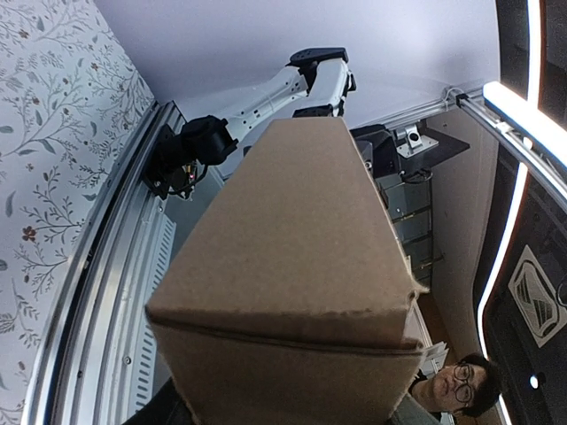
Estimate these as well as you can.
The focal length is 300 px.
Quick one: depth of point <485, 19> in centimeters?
59.6
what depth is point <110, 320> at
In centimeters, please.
31.6
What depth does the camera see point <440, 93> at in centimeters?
74.9
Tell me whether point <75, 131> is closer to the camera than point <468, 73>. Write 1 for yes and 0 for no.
1
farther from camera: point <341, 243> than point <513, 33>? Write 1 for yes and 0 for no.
0
